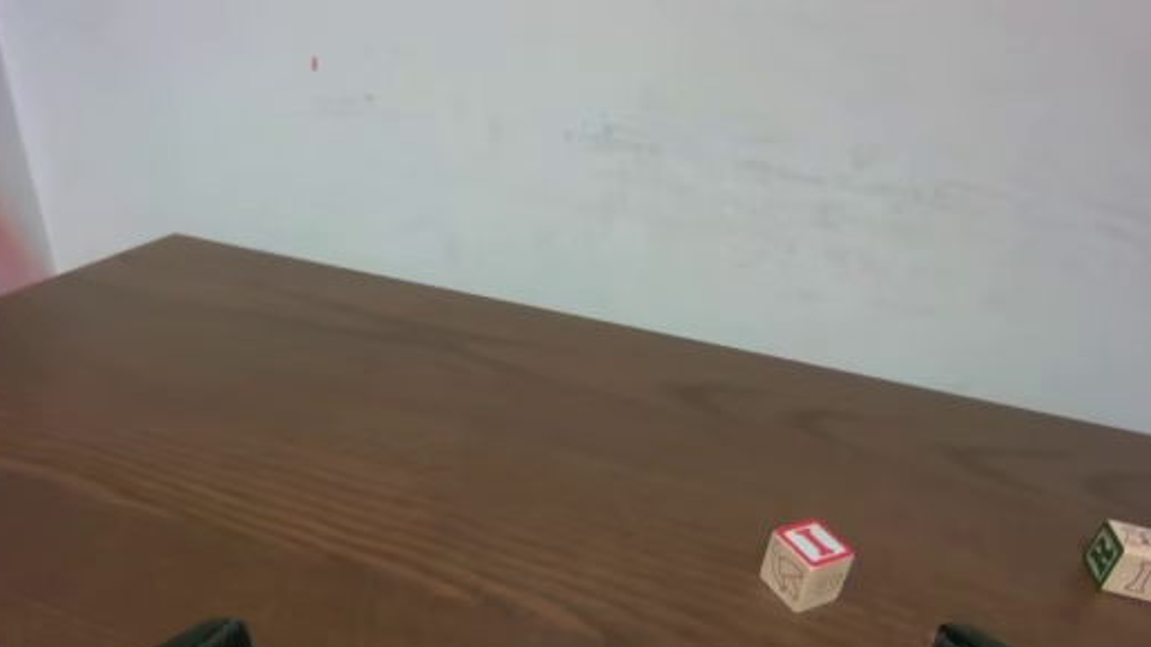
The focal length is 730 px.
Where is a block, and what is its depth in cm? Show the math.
Position in the image: (808, 561)
Endpoints: (774, 532), (836, 594)
Apparent span = sqrt((836 - 774)^2 + (594 - 532)^2) = 88 px
Real span: about 4.2 cm
Distance = focal length * real span / apparent span = 730 * 4.2 / 88 = 34.8 cm
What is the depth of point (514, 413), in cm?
49.0
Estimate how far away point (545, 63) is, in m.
0.601
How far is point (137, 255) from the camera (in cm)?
67.0
